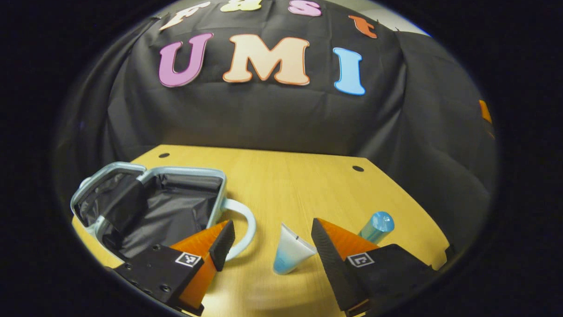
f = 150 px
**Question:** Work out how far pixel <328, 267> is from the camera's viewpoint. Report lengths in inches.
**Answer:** 3.0 in

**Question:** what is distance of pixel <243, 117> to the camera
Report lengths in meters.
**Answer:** 0.582 m

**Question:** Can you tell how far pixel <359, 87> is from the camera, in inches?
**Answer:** 21.1 in

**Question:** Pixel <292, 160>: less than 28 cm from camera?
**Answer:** no

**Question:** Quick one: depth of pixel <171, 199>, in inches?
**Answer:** 10.5 in

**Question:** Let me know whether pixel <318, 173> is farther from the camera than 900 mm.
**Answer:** no

